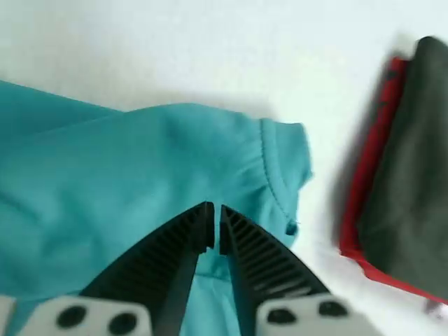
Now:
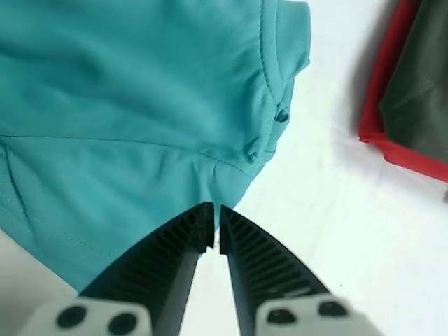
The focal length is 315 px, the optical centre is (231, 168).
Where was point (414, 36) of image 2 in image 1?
[386, 165]
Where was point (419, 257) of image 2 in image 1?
out of view
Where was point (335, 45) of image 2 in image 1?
[315, 164]
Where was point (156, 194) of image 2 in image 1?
hidden
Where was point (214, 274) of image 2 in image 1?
out of view
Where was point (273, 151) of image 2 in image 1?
hidden
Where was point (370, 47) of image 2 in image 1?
[347, 165]
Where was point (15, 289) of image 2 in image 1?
out of view
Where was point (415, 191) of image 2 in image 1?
[396, 303]
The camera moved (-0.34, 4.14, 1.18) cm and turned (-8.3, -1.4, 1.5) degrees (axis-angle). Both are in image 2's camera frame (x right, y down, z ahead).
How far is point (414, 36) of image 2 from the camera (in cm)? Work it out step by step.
In image 1: (386, 165)
Lens distortion: small
Without the rotation = (386, 165) rotated by (8.3, 1.4, -1.5) degrees = (397, 114)
Shift in y = 114 - 36 = 78 px
Pixels from centre = 114 - 168 = -54 px
Depth = (focal length · move down - pixels from centre · move ahead) / shift = (315 · 4.14 - (-54) · 1.18) / 78 = (1304.1 - (-63.72)) / 78 = 1367.82 / 78 = 17.5 cm
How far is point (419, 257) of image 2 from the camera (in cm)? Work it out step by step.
In image 1: out of view, so can't triangulate
Depth ≈ 21.5 cm
